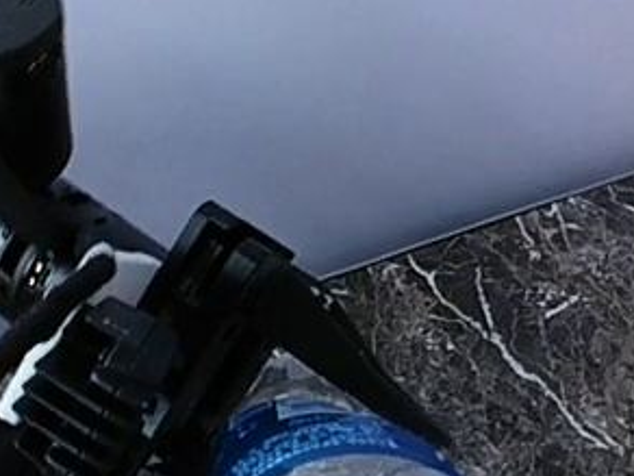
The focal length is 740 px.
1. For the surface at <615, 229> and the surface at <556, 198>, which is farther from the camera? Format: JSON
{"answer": "surface at <556, 198>"}
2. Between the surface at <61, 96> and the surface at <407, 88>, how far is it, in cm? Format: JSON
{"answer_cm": 49.0}
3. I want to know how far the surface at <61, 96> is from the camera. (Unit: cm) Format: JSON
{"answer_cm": 22.2}
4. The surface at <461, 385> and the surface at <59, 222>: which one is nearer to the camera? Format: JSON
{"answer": "surface at <59, 222>"}
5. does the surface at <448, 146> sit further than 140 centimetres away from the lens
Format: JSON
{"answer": false}
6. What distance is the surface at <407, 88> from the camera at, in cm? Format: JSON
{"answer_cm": 67.4}
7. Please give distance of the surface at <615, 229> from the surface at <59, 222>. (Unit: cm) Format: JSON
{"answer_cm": 59.2}
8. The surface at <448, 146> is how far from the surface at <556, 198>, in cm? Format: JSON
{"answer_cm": 16.2}
